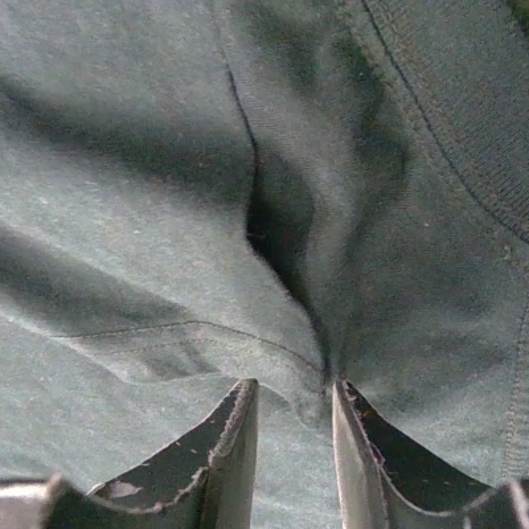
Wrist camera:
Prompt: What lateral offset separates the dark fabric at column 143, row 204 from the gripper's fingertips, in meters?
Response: 0.040 to the left

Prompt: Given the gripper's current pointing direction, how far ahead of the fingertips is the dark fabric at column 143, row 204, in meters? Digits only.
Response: 0.032

